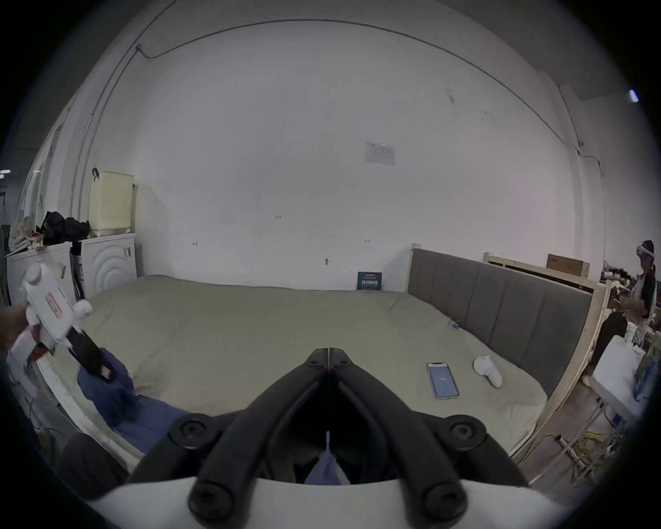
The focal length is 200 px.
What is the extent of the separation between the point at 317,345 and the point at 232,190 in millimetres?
1147

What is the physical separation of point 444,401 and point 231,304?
95.2 cm

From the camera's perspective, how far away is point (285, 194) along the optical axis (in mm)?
1214

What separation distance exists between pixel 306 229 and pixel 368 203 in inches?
17.84

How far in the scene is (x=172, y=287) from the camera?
0.988m

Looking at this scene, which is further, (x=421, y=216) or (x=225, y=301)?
(x=421, y=216)

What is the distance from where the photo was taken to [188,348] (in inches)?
18.82

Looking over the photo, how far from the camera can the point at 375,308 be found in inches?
38.19

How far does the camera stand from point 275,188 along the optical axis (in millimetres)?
1202

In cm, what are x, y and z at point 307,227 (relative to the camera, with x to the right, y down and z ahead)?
(-15.1, -24.8, 126.1)

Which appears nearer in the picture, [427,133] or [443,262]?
[443,262]

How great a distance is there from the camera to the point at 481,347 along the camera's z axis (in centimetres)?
52.1

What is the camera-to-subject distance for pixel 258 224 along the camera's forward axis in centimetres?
123.1

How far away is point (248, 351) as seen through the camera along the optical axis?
0.536m

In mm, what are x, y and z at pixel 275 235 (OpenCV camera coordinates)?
(-362, -195, 1253)

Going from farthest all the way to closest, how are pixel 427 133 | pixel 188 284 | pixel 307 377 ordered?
pixel 427 133 > pixel 188 284 > pixel 307 377

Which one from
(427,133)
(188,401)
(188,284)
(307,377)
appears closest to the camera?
(307,377)

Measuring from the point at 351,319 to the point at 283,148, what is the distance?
1.151m

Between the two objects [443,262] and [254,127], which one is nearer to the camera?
[443,262]

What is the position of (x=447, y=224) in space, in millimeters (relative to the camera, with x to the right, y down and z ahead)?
(913, -319, 1334)

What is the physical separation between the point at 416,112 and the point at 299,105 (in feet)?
2.984

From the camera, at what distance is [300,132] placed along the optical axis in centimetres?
114.3

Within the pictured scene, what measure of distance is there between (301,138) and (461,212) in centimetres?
135.1
